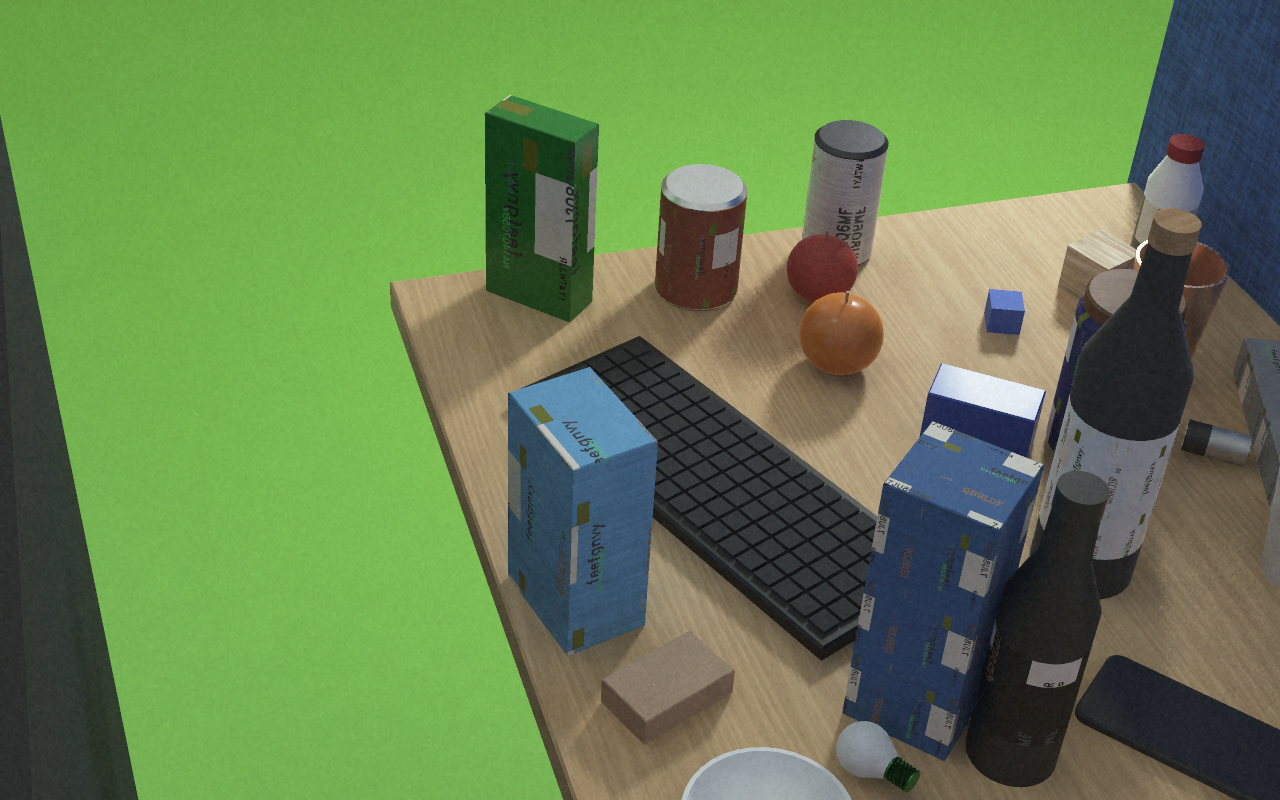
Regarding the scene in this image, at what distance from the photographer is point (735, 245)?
1.493 metres

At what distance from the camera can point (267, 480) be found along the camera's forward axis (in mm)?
2578

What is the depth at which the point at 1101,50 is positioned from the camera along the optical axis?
3840 mm

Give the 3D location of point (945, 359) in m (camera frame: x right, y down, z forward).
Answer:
(0.262, -0.035, 1.485)

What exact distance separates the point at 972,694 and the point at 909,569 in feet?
0.414

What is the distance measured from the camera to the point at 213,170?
3.260 metres

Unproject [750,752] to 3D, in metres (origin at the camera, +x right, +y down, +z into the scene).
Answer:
(0.070, 0.223, 1.096)

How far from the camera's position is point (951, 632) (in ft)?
3.512

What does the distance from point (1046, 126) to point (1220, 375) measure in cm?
216.2

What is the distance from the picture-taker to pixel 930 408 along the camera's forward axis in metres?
1.367

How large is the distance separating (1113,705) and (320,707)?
1.308 meters

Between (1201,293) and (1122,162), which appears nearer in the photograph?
(1201,293)

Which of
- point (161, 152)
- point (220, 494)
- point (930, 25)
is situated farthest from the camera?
point (930, 25)

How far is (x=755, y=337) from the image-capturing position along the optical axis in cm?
149.7

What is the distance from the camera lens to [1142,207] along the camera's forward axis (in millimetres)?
1558

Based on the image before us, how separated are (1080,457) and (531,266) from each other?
1.692 feet

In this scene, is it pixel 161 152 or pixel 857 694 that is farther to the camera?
pixel 161 152
